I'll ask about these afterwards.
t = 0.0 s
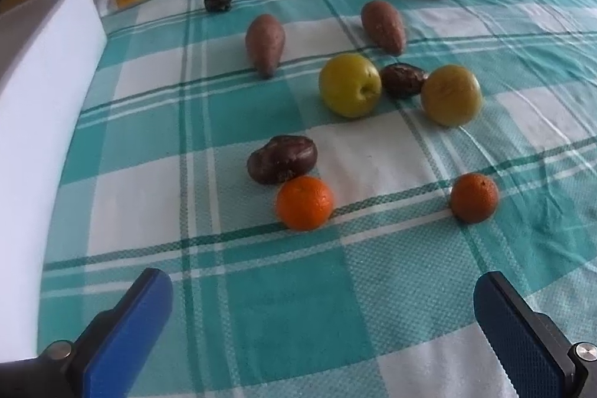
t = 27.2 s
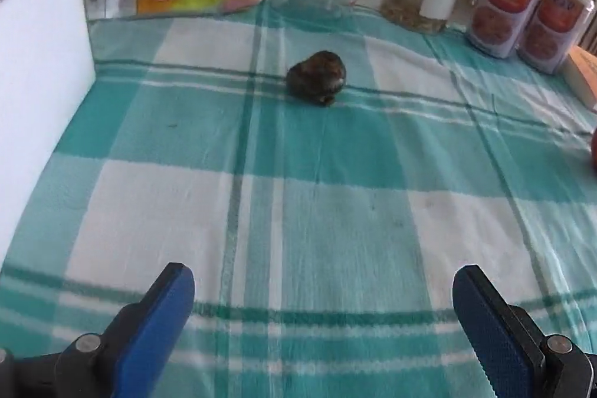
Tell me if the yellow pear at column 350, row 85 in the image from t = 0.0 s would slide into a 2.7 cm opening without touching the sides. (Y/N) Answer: N
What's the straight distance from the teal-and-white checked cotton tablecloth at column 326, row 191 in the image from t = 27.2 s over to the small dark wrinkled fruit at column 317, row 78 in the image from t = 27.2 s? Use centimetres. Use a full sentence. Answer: Going straight from the teal-and-white checked cotton tablecloth at column 326, row 191 in the image from t = 27.2 s to the small dark wrinkled fruit at column 317, row 78 in the image from t = 27.2 s covers 8.0 cm.
